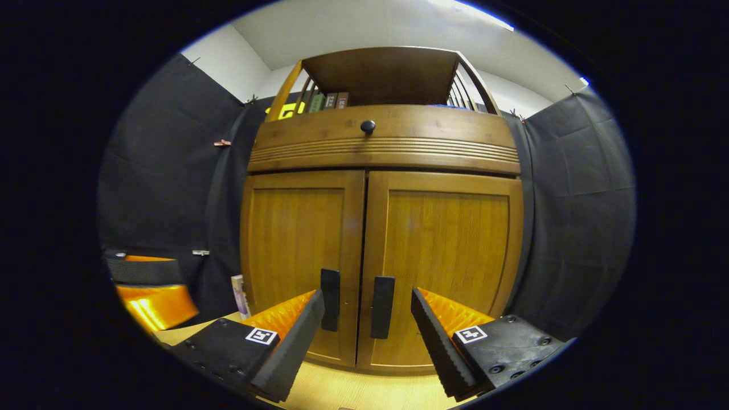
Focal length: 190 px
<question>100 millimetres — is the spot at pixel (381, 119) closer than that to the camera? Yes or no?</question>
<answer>no</answer>
